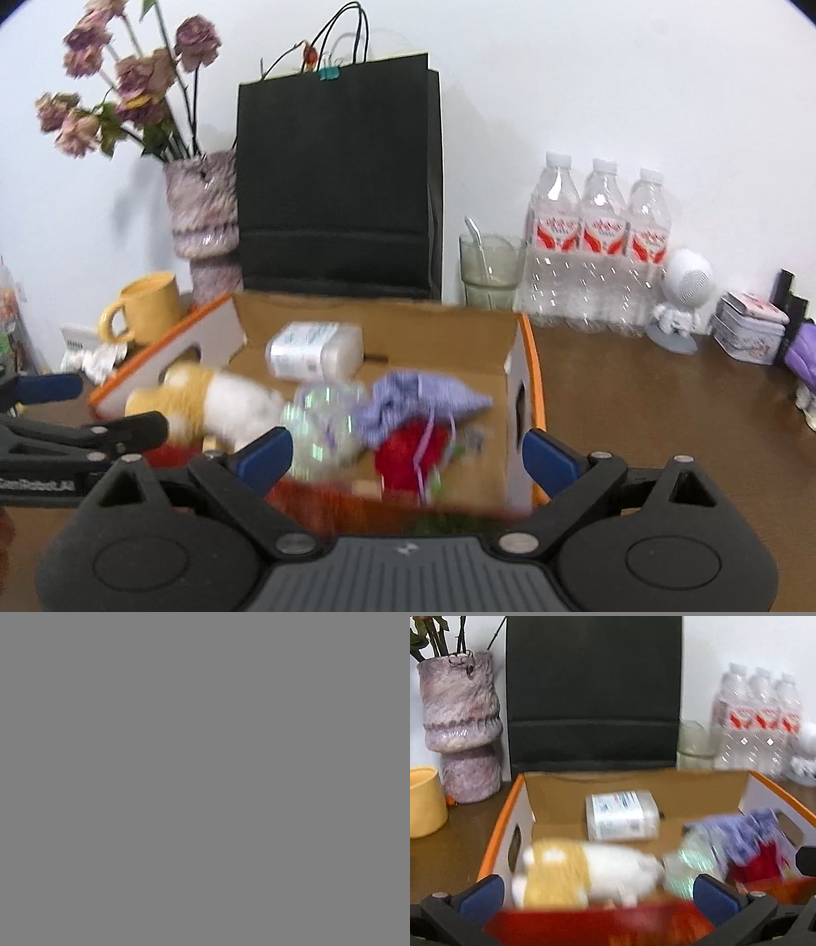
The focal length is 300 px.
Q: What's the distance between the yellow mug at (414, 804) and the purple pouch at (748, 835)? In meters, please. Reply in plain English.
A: Approximately 0.401 m.
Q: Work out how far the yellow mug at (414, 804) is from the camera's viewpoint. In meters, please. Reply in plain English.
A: Close to 0.333 m.
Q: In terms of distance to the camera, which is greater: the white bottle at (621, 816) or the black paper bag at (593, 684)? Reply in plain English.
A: The farther one is the black paper bag.
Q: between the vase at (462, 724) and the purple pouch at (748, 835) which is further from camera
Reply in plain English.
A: The vase is further away.
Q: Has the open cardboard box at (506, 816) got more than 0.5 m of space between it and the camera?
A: No.
